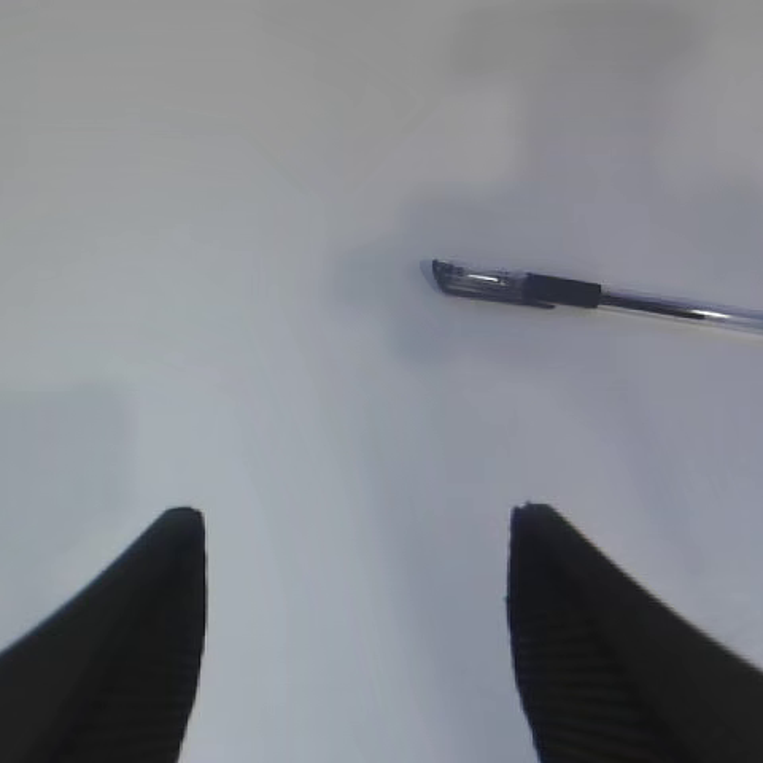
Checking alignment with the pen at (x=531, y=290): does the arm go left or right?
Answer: right
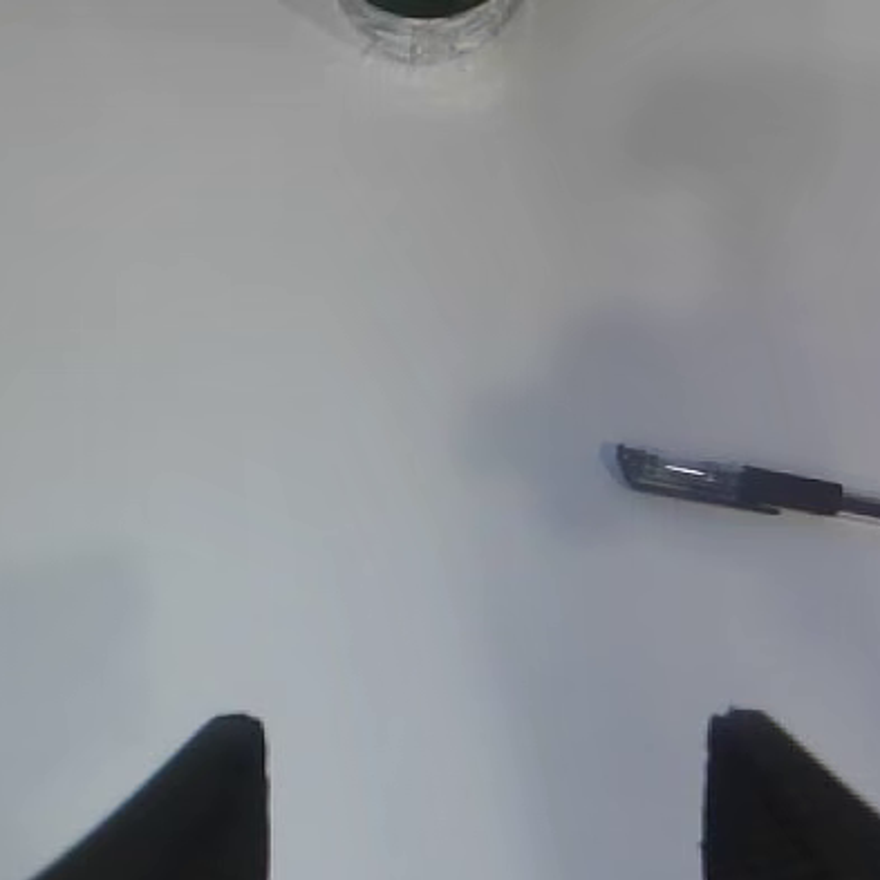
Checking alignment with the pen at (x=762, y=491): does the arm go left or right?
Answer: right
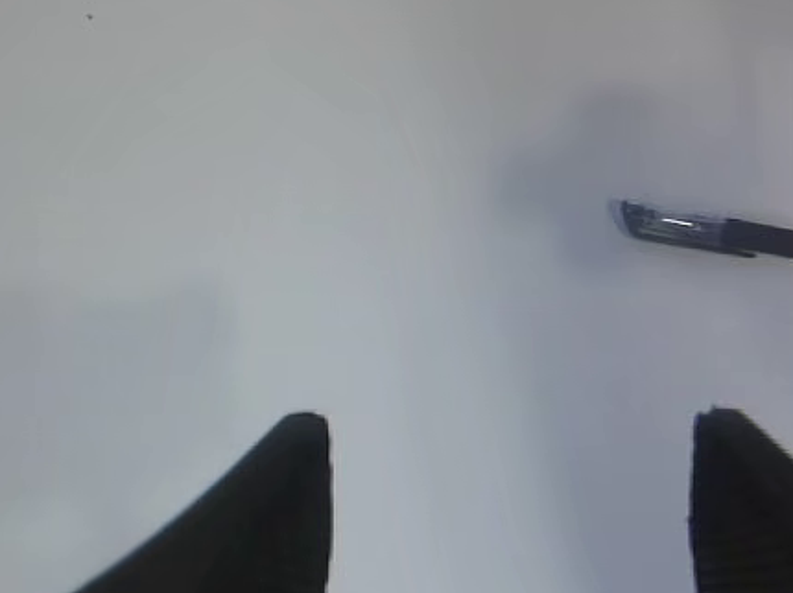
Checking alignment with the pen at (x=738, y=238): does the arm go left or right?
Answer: right
